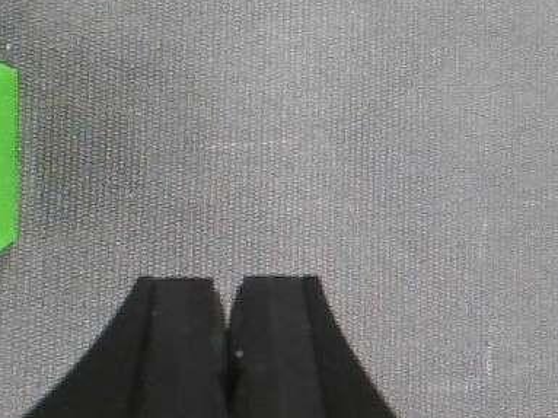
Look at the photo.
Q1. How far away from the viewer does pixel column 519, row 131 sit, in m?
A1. 0.291 m

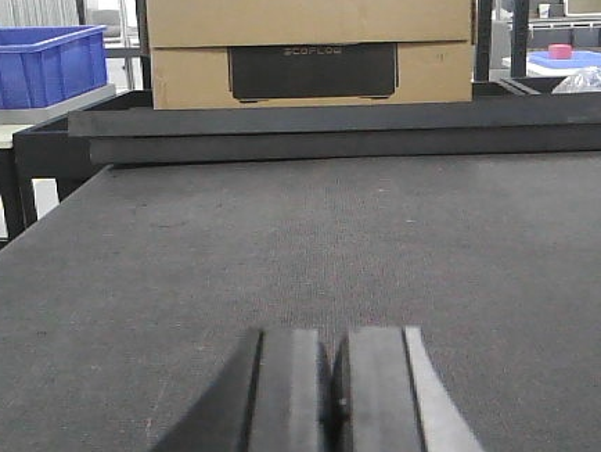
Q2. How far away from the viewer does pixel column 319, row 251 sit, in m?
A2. 0.644 m

